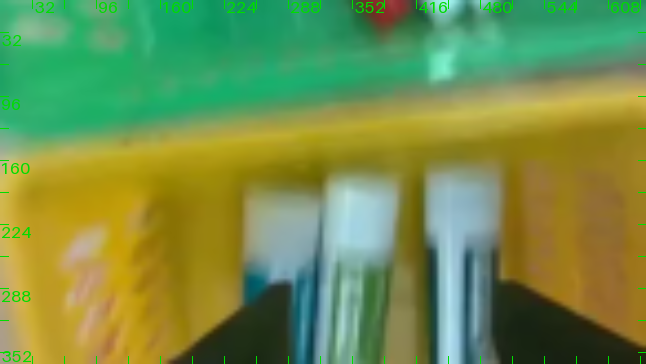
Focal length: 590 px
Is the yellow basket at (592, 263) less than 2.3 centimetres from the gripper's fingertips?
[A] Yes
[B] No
B
